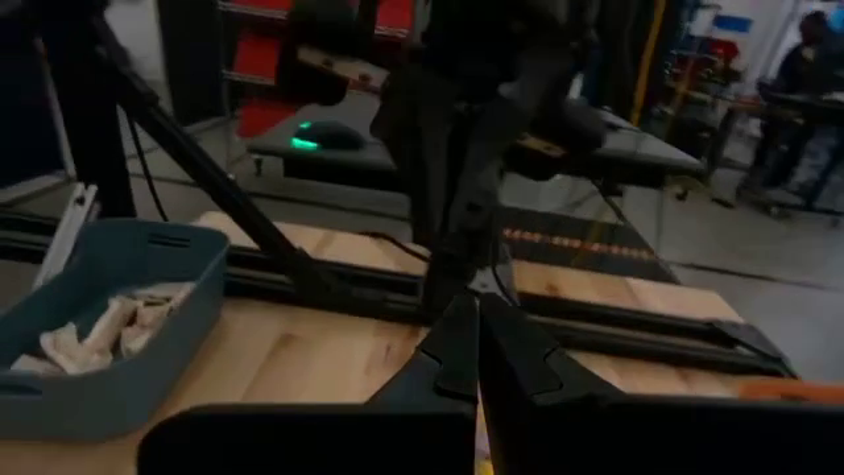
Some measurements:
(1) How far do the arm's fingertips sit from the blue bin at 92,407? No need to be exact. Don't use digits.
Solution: Thirty centimetres
